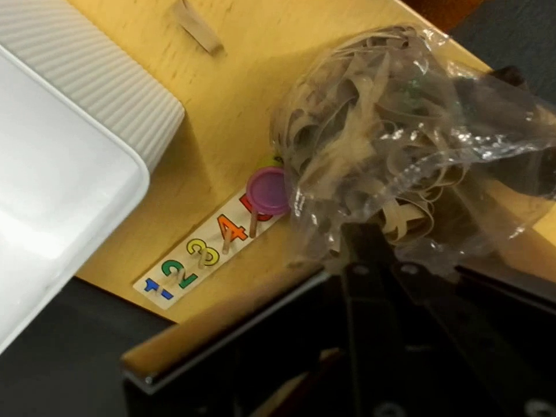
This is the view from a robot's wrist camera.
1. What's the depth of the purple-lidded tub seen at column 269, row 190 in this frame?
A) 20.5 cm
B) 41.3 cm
B
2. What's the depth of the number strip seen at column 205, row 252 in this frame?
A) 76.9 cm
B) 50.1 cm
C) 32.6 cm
B
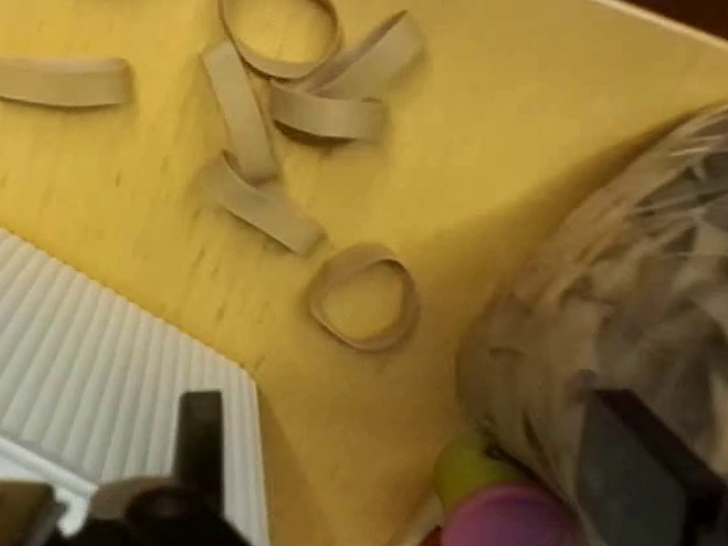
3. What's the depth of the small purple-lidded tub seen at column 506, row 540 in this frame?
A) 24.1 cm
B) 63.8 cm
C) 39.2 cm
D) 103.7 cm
C
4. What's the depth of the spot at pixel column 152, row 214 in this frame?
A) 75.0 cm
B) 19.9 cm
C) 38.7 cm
C
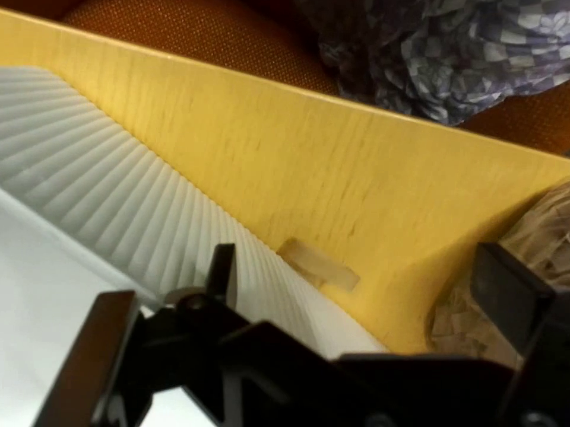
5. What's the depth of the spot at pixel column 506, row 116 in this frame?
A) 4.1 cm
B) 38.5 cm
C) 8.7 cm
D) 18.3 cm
B
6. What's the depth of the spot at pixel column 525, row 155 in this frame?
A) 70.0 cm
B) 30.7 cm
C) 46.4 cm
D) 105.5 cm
B
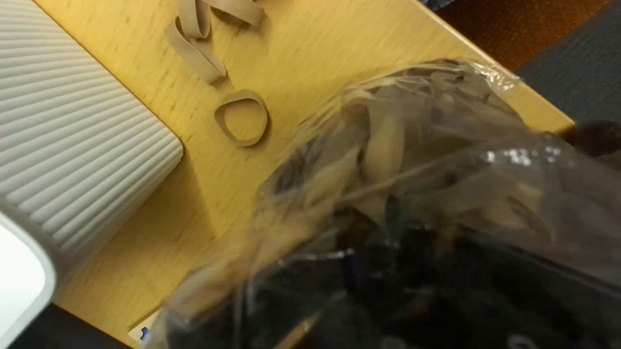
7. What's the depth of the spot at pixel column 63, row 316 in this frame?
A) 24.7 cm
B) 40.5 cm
B
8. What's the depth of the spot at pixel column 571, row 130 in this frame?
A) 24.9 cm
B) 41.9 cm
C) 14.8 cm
A
